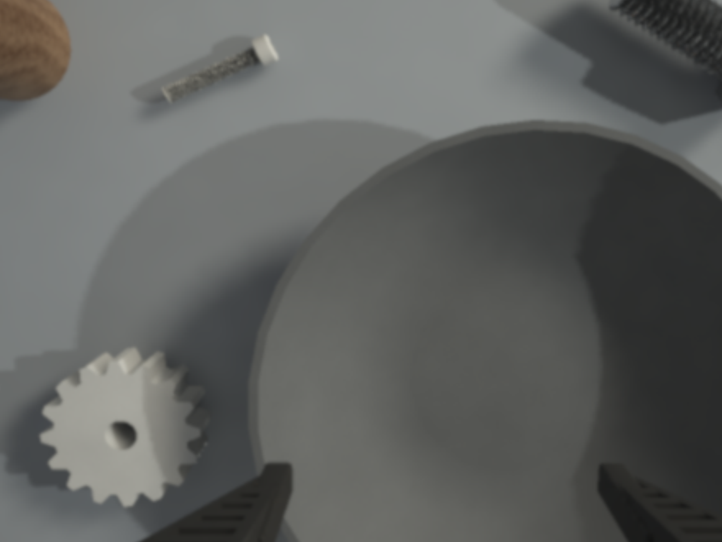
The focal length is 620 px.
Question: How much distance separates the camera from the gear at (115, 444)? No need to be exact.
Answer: It's roughly 23 centimetres from the lens.

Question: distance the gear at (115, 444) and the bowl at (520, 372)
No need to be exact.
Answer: 15 centimetres

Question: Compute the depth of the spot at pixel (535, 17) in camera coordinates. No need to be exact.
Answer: Somewhere near 22 centimetres.

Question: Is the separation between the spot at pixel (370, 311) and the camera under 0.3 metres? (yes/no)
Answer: Yes.

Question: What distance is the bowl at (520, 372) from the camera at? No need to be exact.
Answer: Looks like 24 centimetres.

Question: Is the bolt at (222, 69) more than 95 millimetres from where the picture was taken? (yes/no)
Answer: Yes.

